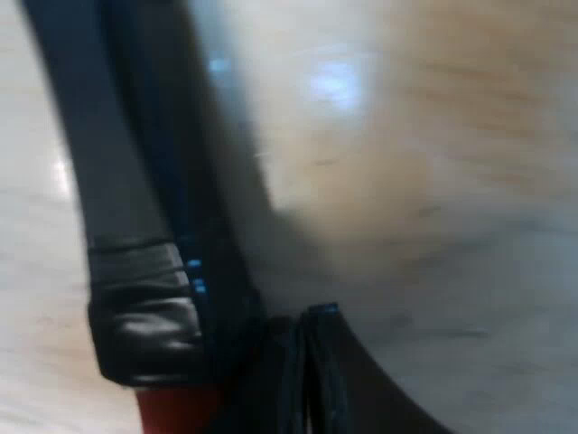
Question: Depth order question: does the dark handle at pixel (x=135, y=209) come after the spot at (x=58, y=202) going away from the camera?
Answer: no

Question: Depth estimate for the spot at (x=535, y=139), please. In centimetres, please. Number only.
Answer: 10.1

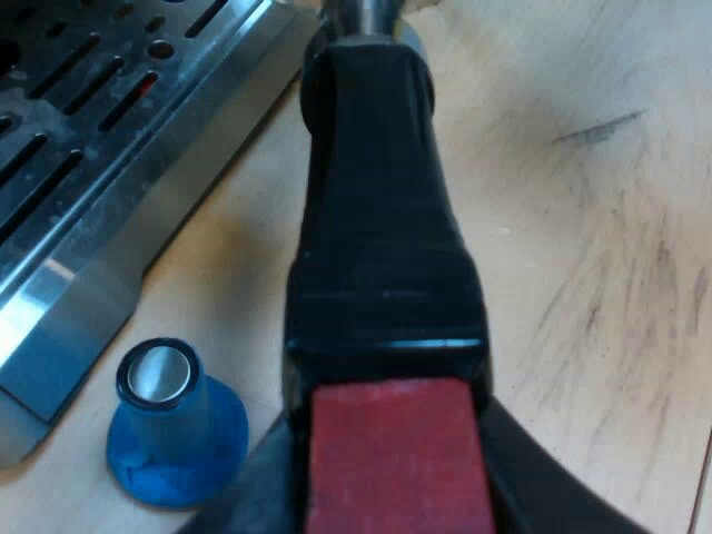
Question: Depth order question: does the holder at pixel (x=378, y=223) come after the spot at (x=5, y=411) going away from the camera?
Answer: no

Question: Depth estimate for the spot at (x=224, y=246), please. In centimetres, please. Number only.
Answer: 30.9

